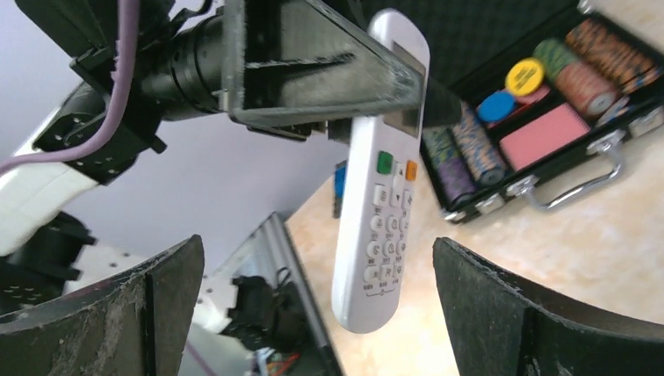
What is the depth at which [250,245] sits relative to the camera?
847 mm

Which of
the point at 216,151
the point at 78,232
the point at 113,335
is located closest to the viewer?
the point at 113,335

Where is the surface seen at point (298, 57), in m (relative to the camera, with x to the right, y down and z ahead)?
(-0.015, -0.057, 0.167)

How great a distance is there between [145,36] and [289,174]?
23.30 inches

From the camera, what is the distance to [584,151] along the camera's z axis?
17.08 inches

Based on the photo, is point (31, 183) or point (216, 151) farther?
point (216, 151)

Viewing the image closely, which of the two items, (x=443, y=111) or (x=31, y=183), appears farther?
(x=31, y=183)

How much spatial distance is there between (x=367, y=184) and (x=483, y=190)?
1.206 feet

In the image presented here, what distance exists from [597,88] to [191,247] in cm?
49.5

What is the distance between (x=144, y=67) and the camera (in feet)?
0.786

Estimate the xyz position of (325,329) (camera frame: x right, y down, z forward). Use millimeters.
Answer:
(-11, 219, 586)

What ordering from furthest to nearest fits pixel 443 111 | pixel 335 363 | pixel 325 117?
pixel 335 363
pixel 443 111
pixel 325 117

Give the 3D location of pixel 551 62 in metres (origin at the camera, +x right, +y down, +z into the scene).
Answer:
(0.293, -0.168, 0.509)

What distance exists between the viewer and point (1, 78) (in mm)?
566

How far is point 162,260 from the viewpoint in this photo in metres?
0.112

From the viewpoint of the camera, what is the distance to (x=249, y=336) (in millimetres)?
513

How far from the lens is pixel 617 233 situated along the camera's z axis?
39.4 centimetres

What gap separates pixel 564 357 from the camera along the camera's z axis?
69 millimetres

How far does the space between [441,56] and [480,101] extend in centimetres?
9.5

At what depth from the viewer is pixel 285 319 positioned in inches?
22.40

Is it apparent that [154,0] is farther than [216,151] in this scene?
No

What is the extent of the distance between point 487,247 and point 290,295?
34.2cm

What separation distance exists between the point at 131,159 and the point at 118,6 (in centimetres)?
11.2
